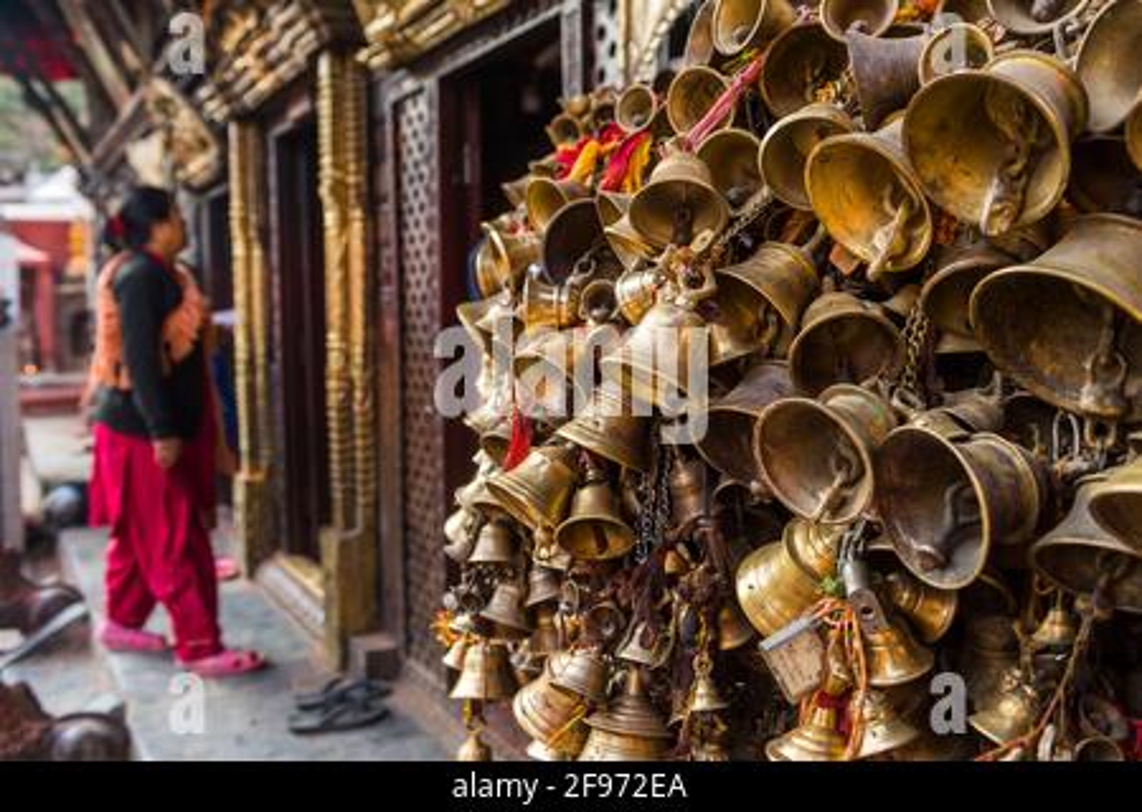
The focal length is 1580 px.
- I'm curious how long the woman in red pants is. Tell me briefly.
- 1.41 m or so.
- Depth estimate for the black flip flop at x=338, y=719, please. Tell me briefly.
- 4.27 m or so.
- What's the span of the black flip flop at x=338, y=719 along its longest direction? Tell me briefly.
- Approximately 0.27 m.
- Estimate the real-world distance between the woman in red pants at x=158, y=442 and the black flip flop at x=338, y=719. Tell me briefly.
- The distance is about 0.96 m.
